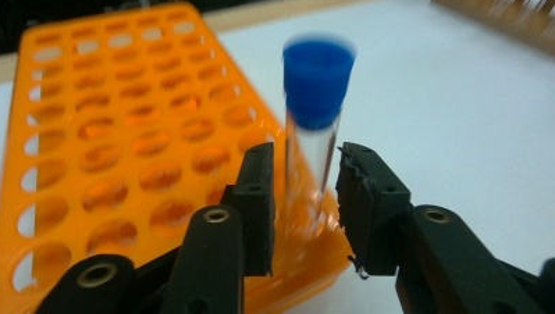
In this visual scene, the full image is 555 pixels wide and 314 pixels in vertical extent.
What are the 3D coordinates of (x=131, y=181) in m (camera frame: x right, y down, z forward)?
(-0.063, 0.010, 0.130)

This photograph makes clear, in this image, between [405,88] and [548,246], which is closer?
[548,246]

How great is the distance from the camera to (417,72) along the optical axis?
0.273 metres

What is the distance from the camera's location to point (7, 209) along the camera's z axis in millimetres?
119

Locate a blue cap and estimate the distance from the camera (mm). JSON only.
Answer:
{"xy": [316, 124], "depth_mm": 67}

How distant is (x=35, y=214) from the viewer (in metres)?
0.119

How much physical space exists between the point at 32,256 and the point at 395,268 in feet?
0.405

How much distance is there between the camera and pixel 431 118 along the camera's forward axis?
0.232 meters

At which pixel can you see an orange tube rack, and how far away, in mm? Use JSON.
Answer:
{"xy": [125, 131], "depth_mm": 151}

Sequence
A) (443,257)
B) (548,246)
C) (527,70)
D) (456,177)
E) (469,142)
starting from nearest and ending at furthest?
(443,257) → (548,246) → (456,177) → (469,142) → (527,70)

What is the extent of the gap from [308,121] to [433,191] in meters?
0.152

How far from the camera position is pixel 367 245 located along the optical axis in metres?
0.078

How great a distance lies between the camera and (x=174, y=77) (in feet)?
0.601

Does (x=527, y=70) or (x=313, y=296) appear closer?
(x=313, y=296)

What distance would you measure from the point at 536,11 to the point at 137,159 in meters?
0.430

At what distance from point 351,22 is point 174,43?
0.215m

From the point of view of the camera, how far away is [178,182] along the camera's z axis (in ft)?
0.425

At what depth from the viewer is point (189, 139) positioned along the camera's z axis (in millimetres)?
148

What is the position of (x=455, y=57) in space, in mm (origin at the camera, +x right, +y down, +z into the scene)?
(174, -97, 292)
